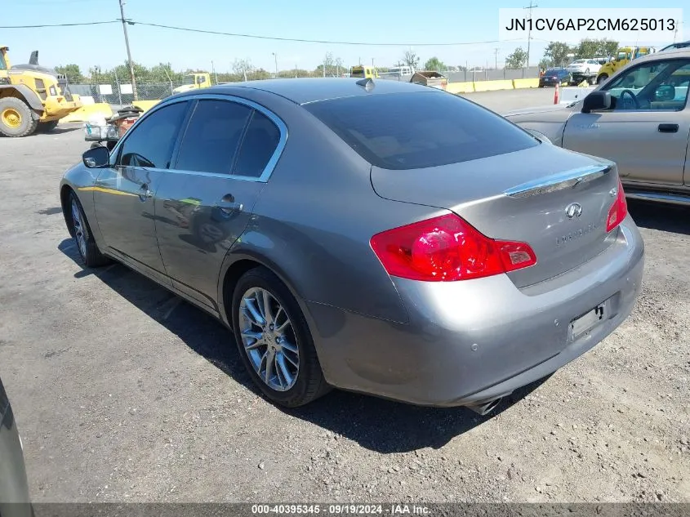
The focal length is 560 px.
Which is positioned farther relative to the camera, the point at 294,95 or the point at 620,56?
the point at 620,56

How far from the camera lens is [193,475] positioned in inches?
98.6

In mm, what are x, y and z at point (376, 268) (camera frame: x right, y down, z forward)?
(123, 39, 2223)

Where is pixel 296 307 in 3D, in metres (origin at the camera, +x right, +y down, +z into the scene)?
(-0.22, 0.23, 2.60)

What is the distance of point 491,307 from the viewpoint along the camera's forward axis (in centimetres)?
217

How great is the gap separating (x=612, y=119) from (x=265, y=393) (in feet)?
15.3

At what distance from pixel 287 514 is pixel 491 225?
1.43 m

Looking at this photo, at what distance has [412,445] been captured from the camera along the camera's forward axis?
103 inches

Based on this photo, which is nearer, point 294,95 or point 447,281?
point 447,281

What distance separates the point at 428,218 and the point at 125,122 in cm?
1057

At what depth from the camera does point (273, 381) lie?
9.78 feet

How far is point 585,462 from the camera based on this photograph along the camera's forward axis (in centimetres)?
245

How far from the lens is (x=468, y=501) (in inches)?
89.4

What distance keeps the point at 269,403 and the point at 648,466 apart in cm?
183

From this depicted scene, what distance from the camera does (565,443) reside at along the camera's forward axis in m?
2.57

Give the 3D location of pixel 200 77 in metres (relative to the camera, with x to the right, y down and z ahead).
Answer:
(-7.74, -9.70, 29.89)

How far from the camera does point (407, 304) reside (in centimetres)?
215

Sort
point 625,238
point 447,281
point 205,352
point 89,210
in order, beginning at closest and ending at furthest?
1. point 447,281
2. point 625,238
3. point 205,352
4. point 89,210

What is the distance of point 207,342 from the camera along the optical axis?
376 centimetres

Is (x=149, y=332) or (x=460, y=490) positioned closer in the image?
(x=460, y=490)

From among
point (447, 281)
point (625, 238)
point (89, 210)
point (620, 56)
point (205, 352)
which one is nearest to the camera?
point (447, 281)

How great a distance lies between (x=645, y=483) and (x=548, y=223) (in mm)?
1145

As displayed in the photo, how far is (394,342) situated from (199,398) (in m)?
1.40
